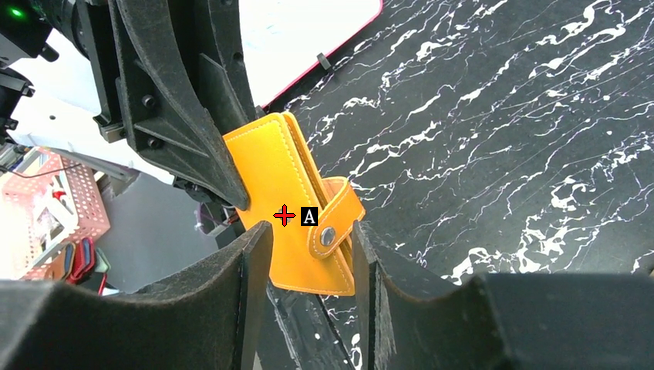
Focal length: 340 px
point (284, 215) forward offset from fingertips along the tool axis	0.023 m
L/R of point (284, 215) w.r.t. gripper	Left
